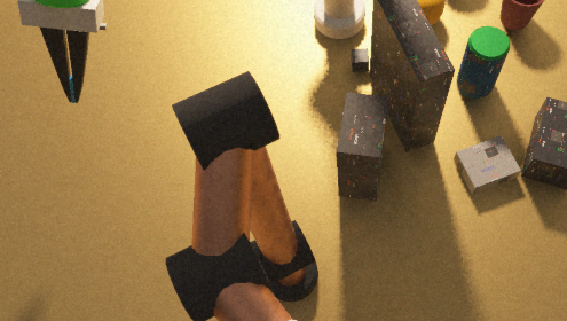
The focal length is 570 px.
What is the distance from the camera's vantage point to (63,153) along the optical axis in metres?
1.012

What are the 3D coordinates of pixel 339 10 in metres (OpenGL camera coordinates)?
(0.100, 0.264, -1.007)

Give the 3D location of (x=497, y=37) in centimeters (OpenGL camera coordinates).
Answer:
(33.7, 19.4, -87.4)

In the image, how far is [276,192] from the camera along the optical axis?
1.909 feet

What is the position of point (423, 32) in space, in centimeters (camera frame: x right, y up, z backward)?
(19.3, 17.7, -77.7)

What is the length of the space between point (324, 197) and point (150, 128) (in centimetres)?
32.8

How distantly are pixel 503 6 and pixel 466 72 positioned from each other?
0.174m

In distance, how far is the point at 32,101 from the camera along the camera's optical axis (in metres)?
1.063

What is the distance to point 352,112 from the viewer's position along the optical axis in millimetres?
797

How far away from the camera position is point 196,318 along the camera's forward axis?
467 millimetres

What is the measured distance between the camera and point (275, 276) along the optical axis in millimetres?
735

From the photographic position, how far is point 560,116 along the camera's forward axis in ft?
2.835

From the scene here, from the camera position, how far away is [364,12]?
103.4cm

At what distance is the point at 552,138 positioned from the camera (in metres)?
0.850
